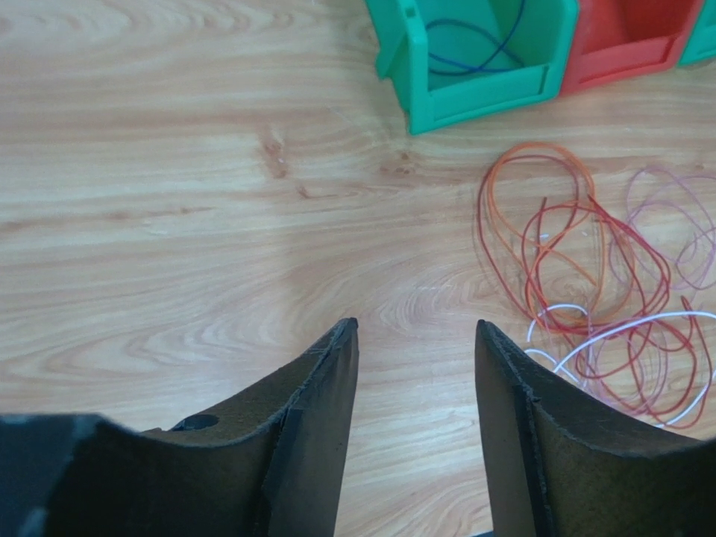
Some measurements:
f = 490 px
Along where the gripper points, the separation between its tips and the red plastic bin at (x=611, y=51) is twenty-eight centimetres.
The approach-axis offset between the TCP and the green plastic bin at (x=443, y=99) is twenty-two centimetres.
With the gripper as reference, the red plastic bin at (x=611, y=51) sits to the right.
